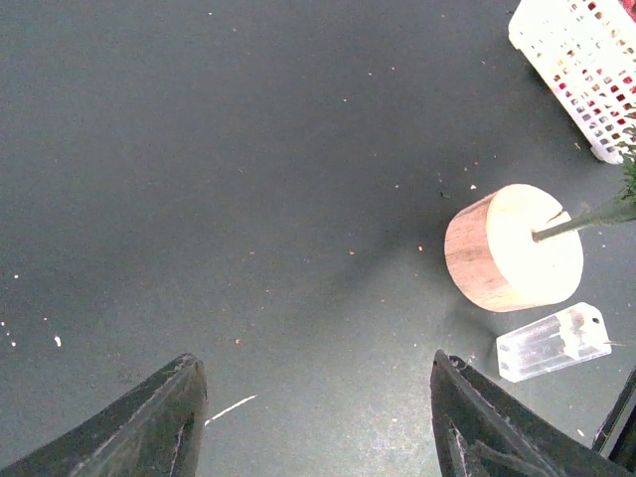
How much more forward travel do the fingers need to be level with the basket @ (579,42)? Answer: 35.2 cm along the approach axis.
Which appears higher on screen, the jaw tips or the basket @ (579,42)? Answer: In the picture, the basket @ (579,42) appears higher than the jaw tips.
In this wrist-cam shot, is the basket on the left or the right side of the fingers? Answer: That's right.
